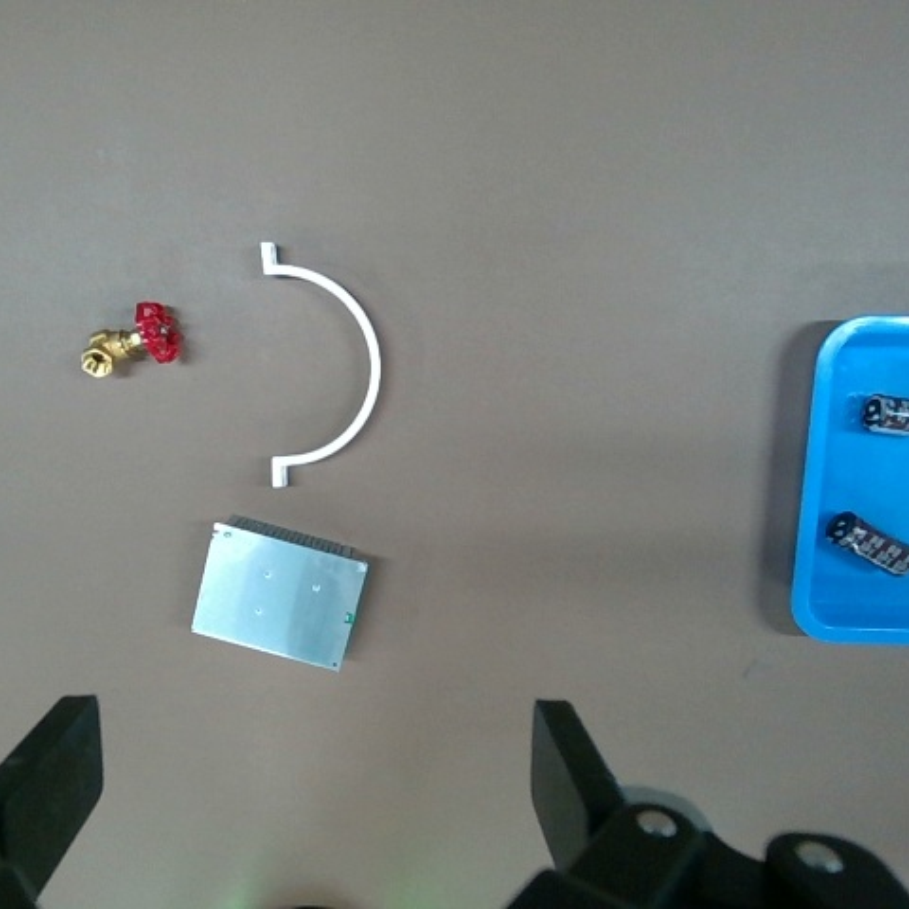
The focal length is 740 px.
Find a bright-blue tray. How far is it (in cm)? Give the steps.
Pixel: (900, 481)
Edge pixels: (876, 317), (876, 642)
Apparent size = 642 - 317 = 325 px
Physical size ≈ 26.4 cm
Depth = focal length · physical size / apparent size = 740 · 26.4 / 325 = 60.1 cm
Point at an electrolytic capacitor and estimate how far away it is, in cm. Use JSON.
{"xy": [855, 534], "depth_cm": 58.5}
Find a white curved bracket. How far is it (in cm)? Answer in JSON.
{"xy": [283, 463], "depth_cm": 60.3}
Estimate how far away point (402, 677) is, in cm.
65.4
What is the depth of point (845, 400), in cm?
59.0
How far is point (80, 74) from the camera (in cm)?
58.5
